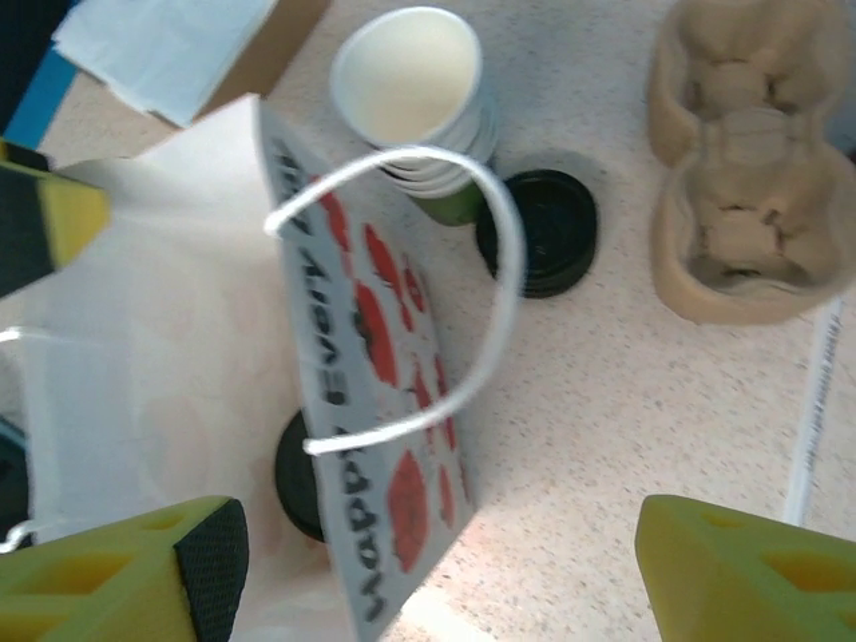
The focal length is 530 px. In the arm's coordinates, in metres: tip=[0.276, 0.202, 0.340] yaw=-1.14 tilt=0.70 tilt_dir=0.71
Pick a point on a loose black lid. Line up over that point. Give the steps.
Loose black lid: pixel (538, 230)
Spot straight below the gripper: (534, 455)
Error right in the image ≈ 0.013 m
Error up in the image ≈ 0.168 m
Image right, in the arm's axes = (cos(yaw), sin(yaw)) = (cos(-1.14), sin(-1.14)) = (0.418, -0.909)
Image up, in the arm's axes = (-sin(yaw), cos(yaw)) = (0.909, 0.418)
Move = error right × image right + error up × image up = 0.013 × (0.418, -0.909) + 0.168 × (0.909, 0.418) = (0.158, 0.058) m
Target = tip + move = (0.276, 0.202) + (0.158, 0.058) = (0.434, 0.260) m
Length of the move = √(0.158² + 0.058²) = 0.168 m
Already lined up (within 0.02 m)? 0.168 ≥ 0.02, so no
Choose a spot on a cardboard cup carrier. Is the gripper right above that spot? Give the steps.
Cardboard cup carrier: pixel (749, 201)
Spot straight below the gripper: (534, 455)
Error right in the image ≈ 0.152 m
Error up in the image ≈ 0.166 m
Image right, in the arm's axes = (cos(yaw), sin(yaw)) = (cos(-1.14), sin(-1.14)) = (0.418, -0.909)
Image up, in the arm's axes = (-sin(yaw), cos(yaw)) = (0.909, 0.418)
Move = error right × image right + error up × image up = 0.152 × (0.418, -0.909) + 0.166 × (0.909, 0.418) = (0.214, -0.069) m
Target = tip + move = (0.276, 0.202) + (0.214, -0.069) = (0.490, 0.133) m
Length of the move = √(0.214² + (-0.069)²) = 0.225 m
Lined up (within 0.02 m)? 0.225 ≥ 0.02, so no
